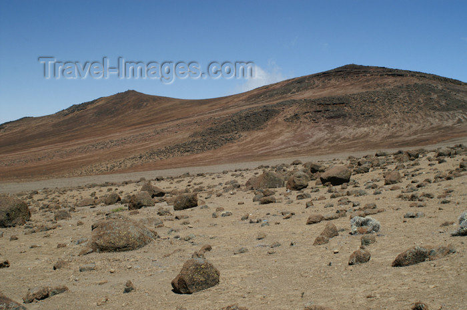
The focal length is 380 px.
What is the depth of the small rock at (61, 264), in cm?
828.9
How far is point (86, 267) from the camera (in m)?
7.938
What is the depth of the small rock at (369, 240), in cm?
698.8
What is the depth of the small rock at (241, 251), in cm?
800.8
